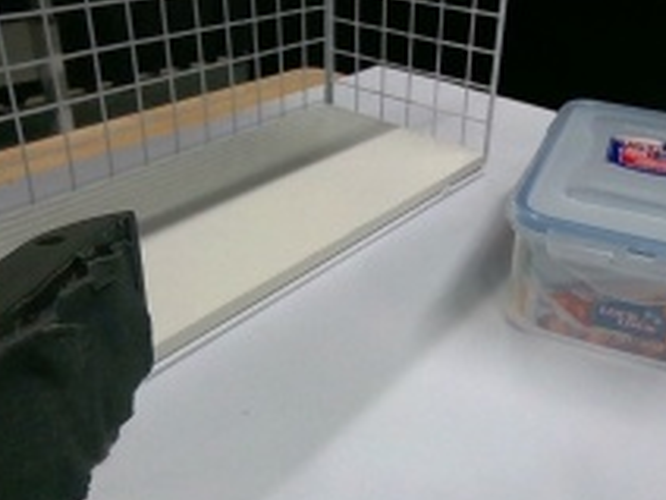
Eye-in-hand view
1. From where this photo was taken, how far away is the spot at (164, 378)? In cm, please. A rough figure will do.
31 cm
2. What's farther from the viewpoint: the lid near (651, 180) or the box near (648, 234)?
the lid
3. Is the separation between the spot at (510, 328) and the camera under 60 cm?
yes
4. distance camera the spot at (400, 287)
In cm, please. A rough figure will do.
37 cm
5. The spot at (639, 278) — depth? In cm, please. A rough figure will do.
28 cm
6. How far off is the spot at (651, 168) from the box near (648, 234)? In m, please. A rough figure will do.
0.07 m
